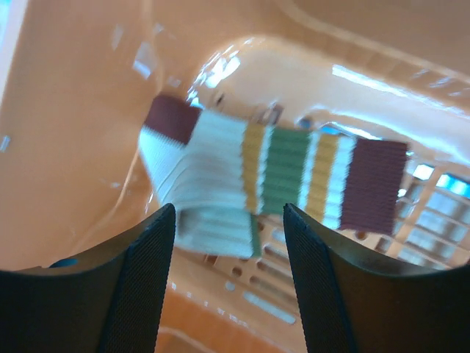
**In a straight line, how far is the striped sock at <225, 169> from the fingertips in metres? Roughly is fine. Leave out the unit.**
0.08

